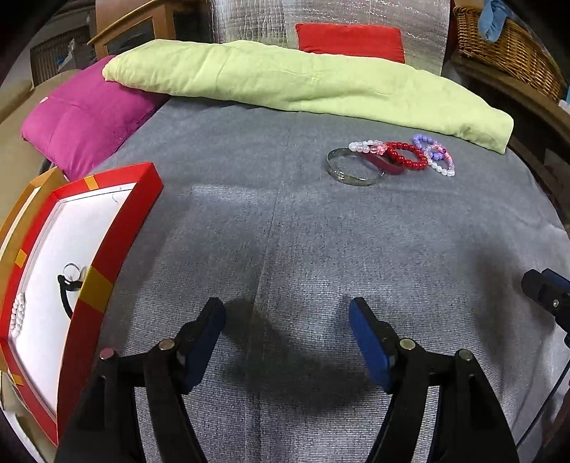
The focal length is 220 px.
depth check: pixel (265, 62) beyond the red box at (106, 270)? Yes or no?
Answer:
yes
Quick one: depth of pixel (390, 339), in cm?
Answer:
Maybe 7.4 cm.
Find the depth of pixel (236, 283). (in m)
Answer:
It's about 0.133 m away.
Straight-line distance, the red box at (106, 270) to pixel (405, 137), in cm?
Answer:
~38.3 cm
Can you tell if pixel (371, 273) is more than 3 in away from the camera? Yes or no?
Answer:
yes
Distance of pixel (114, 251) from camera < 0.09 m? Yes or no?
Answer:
no
